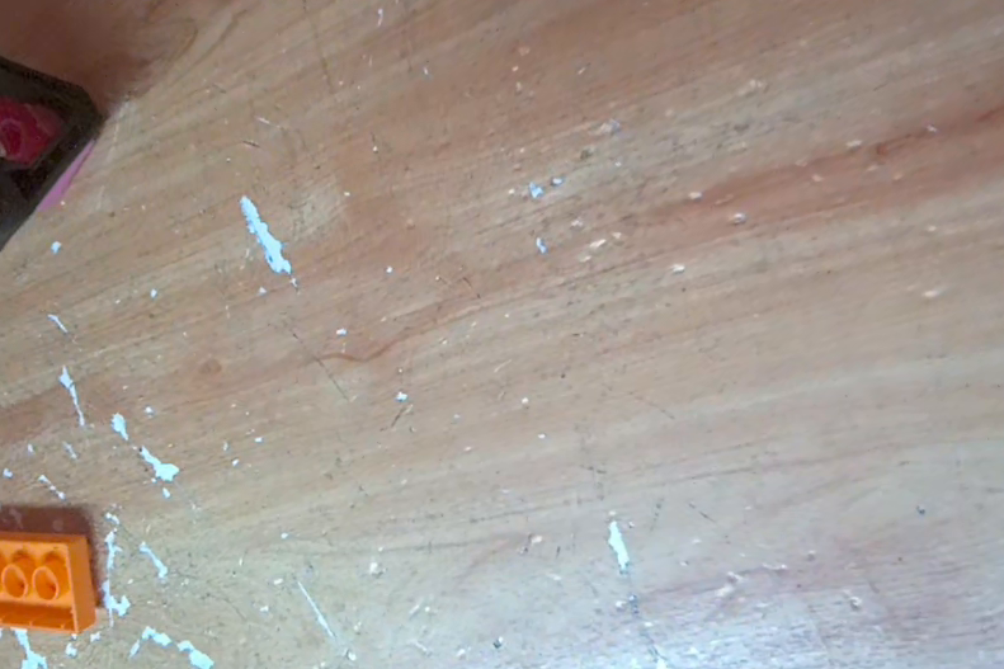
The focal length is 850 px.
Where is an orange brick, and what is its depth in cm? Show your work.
Location: (18, 576)
Edge pixels: (21, 627), (24, 535)
Size in pixels = √((24 - 21)² + (627 - 535)²) = 92 px
Actual size ≈ 3.6 cm
Depth = focal length × actual size / size in pixels = 850 × 3.6 / 92 = 33.3 cm
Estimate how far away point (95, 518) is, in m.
0.321
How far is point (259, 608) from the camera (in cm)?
29.4
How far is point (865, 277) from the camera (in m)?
0.209
